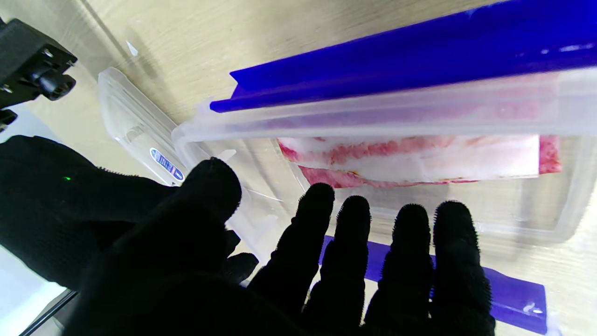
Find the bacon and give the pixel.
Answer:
(419, 158)

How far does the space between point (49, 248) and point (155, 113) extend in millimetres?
158

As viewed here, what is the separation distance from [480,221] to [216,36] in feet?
0.654

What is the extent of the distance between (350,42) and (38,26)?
0.346m

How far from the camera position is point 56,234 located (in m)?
0.125

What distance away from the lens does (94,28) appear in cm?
21.7

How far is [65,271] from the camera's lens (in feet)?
0.419

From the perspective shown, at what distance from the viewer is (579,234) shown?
0.438 feet

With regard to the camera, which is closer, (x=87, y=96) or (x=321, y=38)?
(x=321, y=38)

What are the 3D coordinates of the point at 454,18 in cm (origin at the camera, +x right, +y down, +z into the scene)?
(5.6, -5.6, 9.5)

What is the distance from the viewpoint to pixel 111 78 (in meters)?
0.240

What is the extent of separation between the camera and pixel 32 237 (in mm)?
125

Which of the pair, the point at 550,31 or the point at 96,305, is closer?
the point at 96,305

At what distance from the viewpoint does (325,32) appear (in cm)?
12.7

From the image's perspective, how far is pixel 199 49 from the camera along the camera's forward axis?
0.175 meters

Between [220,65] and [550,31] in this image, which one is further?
[220,65]

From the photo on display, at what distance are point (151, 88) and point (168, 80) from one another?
0.034m

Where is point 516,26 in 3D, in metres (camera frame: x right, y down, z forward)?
(0.075, -0.050, 0.089)
